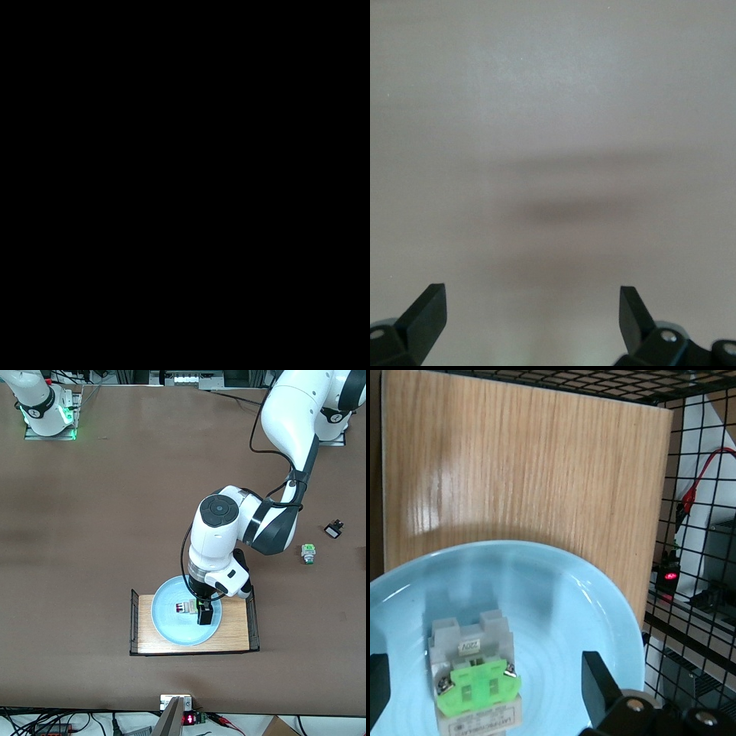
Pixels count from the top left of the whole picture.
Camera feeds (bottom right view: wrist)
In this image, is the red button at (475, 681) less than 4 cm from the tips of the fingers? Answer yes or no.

Yes.

